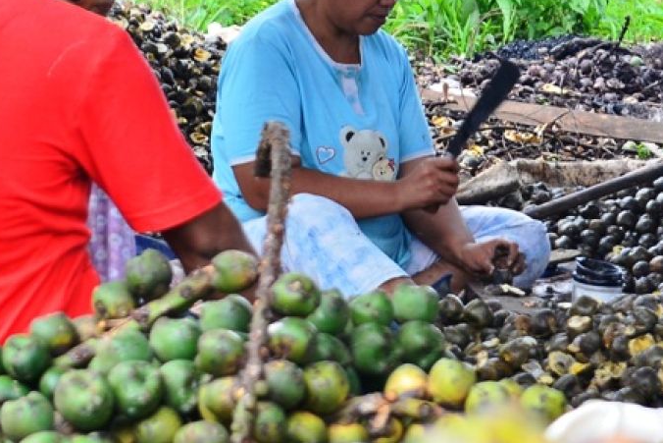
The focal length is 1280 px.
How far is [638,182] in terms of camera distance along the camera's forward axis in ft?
17.8

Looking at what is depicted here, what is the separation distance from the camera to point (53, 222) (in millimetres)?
2201

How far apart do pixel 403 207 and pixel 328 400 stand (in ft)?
7.44

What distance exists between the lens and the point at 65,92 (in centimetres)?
207

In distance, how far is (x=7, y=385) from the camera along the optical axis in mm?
1614

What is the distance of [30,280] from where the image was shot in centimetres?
219

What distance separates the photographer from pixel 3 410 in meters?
1.54

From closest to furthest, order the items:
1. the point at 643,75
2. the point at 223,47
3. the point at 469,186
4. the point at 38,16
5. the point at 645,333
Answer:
the point at 38,16 < the point at 645,333 < the point at 469,186 < the point at 223,47 < the point at 643,75

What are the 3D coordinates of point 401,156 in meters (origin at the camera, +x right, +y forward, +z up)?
(0.23, 4.16, 0.21)

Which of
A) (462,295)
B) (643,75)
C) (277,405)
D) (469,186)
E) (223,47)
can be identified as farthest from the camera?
(643,75)

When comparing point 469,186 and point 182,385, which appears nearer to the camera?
point 182,385

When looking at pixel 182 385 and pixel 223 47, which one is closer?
pixel 182 385

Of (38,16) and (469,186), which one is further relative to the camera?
(469,186)

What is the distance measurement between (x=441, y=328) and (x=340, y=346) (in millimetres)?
1359

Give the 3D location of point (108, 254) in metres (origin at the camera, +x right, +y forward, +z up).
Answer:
(-0.52, 2.96, -0.08)

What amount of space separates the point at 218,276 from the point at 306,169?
209 cm

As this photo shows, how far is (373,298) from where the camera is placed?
1.84 metres

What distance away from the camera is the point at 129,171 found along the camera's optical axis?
6.88 ft

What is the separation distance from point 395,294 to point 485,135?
546cm

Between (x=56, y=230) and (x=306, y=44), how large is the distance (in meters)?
1.82

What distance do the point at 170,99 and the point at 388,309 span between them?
469cm

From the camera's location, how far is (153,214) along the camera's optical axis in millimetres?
2101

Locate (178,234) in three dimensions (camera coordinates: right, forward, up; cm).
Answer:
(-26, 214, -2)
